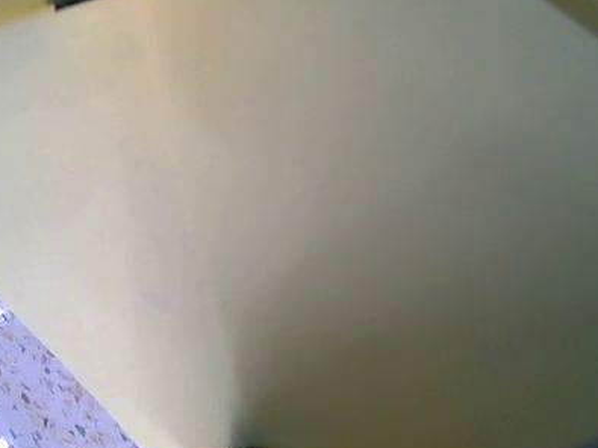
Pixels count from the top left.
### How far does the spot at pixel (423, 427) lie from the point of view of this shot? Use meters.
0.073 meters

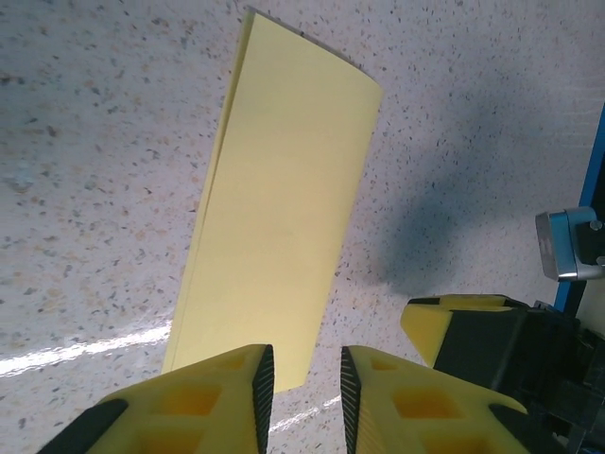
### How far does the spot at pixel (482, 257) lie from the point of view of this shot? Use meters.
0.367 meters

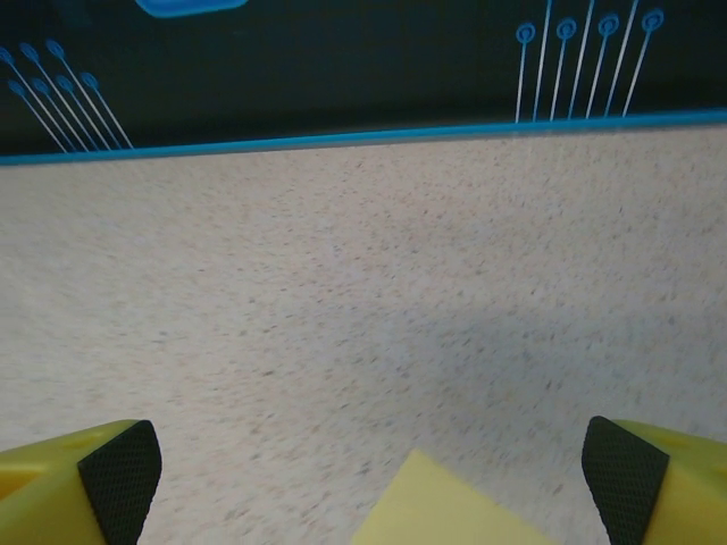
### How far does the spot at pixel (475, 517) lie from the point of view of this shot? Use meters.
0.250 meters

